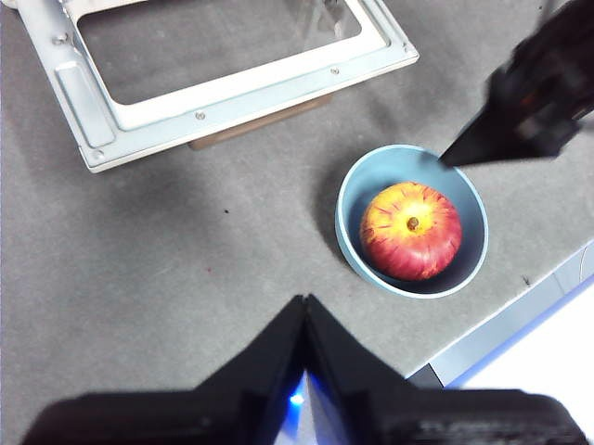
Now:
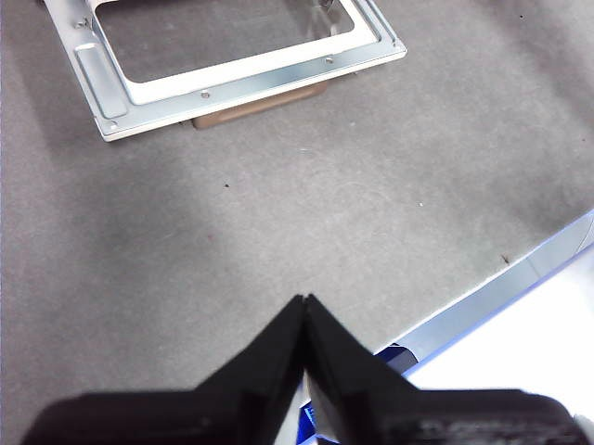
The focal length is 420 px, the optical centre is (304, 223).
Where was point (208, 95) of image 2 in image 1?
[203, 115]
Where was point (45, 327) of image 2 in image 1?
[36, 378]
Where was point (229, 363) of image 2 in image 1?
on the gripper
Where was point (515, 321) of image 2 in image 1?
[537, 348]
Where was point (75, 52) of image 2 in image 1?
[56, 72]
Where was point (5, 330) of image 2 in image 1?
out of view
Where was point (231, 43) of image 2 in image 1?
[228, 50]
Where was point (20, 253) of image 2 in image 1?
[6, 297]
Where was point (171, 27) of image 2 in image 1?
[162, 35]
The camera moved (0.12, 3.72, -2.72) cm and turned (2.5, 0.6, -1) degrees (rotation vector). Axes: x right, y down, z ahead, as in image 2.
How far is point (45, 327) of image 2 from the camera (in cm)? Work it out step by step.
Same point in image 1: (36, 378)
Lens distortion: small
Without the rotation = (36, 378) rotated by (-2.5, -0.6, 1) degrees = (22, 395)
Disparity in y = 395 - 327 = 68 px
Pixels from centre = 395 - 223 = 172 px
Depth = (focal length * move down - pixels from centre * move ahead) / disparity = (420 * 3.72 - 172 * (-2.72)) / 68 = (1562.4 - (-467.84)) / 68 = 2030.24 / 68 = 29.9 cm
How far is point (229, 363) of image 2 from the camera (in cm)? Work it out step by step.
Same point in image 1: it moves with the camera, so can't triangulate
Estimated depth ≈ 8.8 cm
